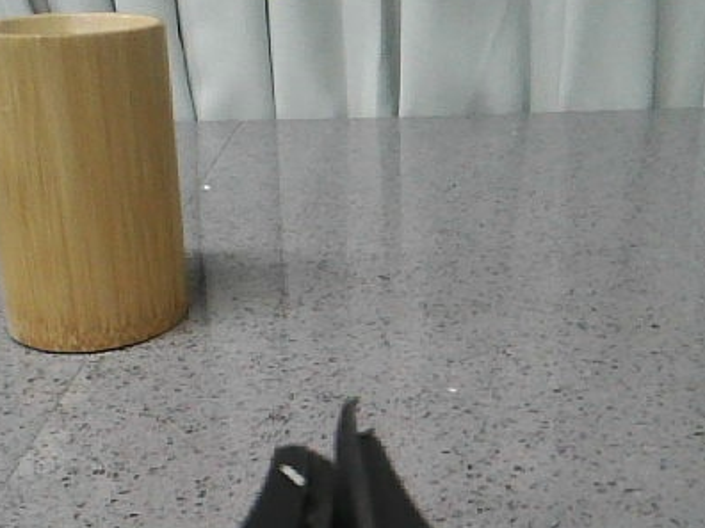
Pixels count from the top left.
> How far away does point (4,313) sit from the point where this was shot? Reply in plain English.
The depth is 404 mm.
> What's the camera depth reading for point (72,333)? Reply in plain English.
Depth: 359 mm.
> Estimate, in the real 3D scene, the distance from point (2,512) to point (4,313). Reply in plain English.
roughly 158 mm
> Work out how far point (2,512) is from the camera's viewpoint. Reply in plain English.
Depth: 267 mm.
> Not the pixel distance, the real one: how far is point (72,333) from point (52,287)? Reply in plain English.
~21 mm
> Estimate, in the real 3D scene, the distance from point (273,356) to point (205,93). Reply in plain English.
It comes to 460 mm.
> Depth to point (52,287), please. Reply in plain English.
The depth is 352 mm.
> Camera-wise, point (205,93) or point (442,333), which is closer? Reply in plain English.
That would be point (442,333).
